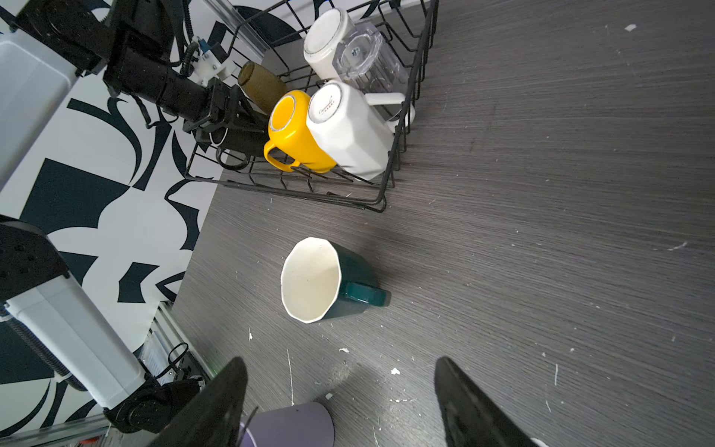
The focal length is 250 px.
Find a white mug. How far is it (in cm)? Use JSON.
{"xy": [353, 135], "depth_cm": 27.5}
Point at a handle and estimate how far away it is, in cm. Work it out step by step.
Pixel: (358, 292)
Endpoints: (342, 288), (386, 299)
Size in pixels = √((386 - 342)² + (299 - 288)²) = 45 px
Physical size ≈ 4.4 cm
Distance = focal length × physical size / size in pixels = 250 × 4.4 / 45 = 24.4 cm
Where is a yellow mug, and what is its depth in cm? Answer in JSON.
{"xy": [289, 132], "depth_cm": 32.5}
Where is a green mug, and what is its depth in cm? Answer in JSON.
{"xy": [329, 278], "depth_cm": 34.1}
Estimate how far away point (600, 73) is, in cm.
26.0
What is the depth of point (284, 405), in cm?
37.4
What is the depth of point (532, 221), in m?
0.261
